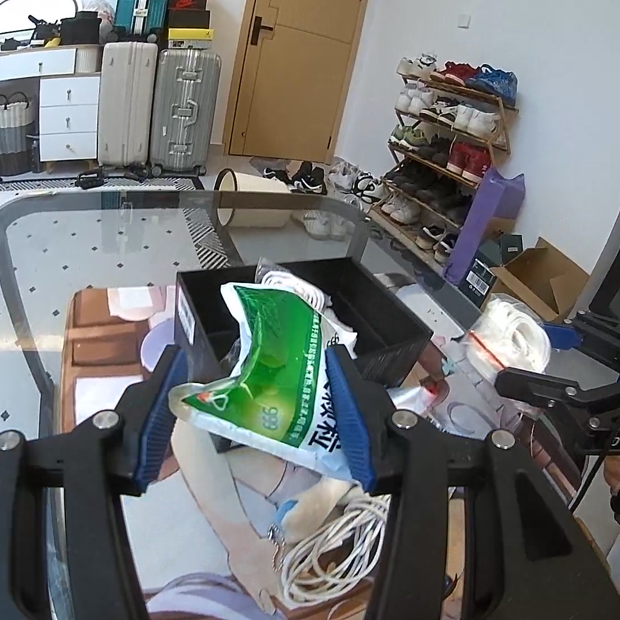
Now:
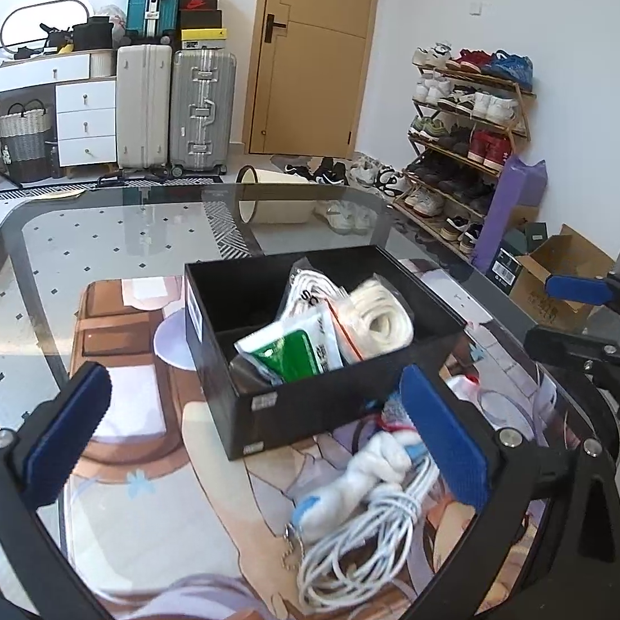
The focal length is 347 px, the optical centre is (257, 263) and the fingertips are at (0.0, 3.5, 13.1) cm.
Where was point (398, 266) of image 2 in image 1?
[374, 281]
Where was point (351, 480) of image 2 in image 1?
[327, 485]
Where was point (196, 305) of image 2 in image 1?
[188, 310]
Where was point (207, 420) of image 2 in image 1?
[196, 429]
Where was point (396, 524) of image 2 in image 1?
[370, 526]
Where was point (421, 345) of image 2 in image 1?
[389, 353]
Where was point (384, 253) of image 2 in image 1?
[360, 267]
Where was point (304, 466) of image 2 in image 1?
[285, 472]
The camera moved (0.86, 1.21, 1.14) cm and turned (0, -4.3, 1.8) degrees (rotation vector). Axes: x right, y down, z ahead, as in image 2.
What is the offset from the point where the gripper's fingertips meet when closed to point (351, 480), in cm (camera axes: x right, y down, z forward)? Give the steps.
Match in image 1: (327, 485)
Lens distortion: too large to triangulate
Depth ≈ 15.9 cm
Right of the camera ≈ 5.2 cm
Down from the camera ≈ 12.0 cm
Offset = (right, down, depth) - fingertips = (5.2, 12.0, 15.9) - (0.0, 3.5, 13.1) = (5.2, 8.5, 2.8) cm
If I closed now, would that point be between the fingertips? no
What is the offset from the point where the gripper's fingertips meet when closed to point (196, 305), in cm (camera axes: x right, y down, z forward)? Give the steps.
Match in image 1: (188, 310)
Lens distortion: too large to triangulate
Depth ≈ 21.3 cm
Right of the camera = (x - centre x) × depth / focal length = (196 - 257) × 21.3 / 347 = -3.7 cm
Down from the camera = (y - centre y) × depth / focal length = (305 - 263) × 21.3 / 347 = 2.6 cm
Offset = (right, down, depth) - fingertips = (-3.7, 2.6, 21.3) - (0.0, 3.5, 13.1) = (-3.7, -0.9, 8.2) cm
If I closed now, would that point be between the fingertips? no
